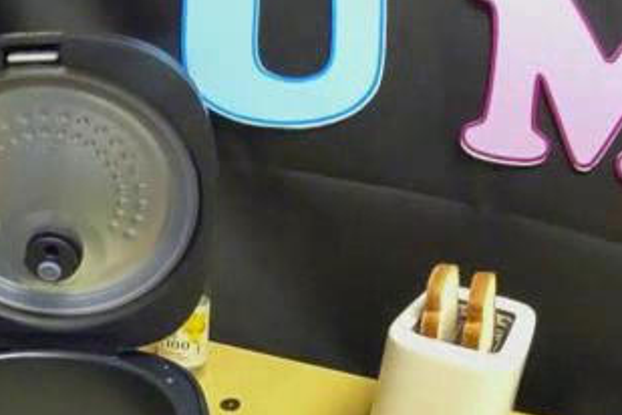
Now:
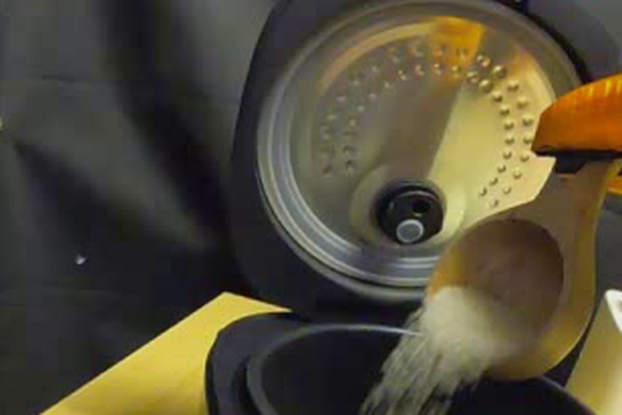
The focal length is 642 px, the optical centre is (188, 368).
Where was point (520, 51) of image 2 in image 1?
[102, 104]
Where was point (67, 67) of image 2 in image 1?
out of view
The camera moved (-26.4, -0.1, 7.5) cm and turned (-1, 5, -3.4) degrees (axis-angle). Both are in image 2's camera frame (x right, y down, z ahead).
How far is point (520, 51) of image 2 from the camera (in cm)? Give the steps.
Match in image 1: (102, 104)
Lens distortion: too large to triangulate
Depth by eye ≈ 27.8 cm
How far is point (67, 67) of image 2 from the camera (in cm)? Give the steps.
Match in image 1: out of view, so can't triangulate
Depth by eye ≈ 83.7 cm
